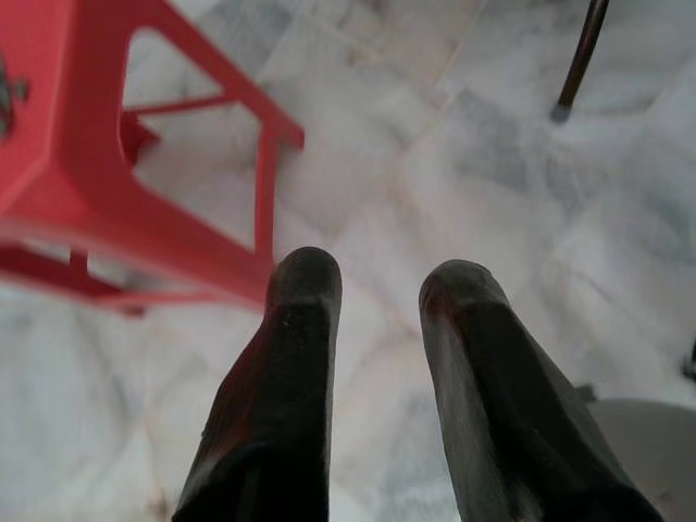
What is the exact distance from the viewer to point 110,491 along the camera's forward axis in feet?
2.464

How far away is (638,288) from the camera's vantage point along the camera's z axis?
0.604 metres

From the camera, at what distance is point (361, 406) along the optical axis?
26.03 inches

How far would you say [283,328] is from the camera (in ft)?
0.225

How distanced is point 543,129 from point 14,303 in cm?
102.4

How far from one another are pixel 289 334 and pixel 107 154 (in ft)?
1.253

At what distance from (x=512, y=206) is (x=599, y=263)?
145 mm

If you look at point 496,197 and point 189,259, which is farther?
point 496,197

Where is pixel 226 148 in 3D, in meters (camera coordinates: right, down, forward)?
(-0.233, -0.213, 0.804)

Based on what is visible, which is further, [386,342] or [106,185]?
[386,342]

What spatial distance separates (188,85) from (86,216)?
0.592m

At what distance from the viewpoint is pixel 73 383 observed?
80.8 cm

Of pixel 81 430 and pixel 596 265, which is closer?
pixel 596 265

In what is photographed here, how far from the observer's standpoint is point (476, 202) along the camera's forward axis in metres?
0.675

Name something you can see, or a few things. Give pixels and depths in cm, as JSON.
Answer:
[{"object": "grey marble floor", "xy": [468, 164], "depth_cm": 68.9}]

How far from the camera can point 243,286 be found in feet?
1.887

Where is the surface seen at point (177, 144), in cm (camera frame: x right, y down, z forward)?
(-33.5, -22.9, 83.1)

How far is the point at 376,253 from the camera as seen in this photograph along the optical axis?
2.290ft
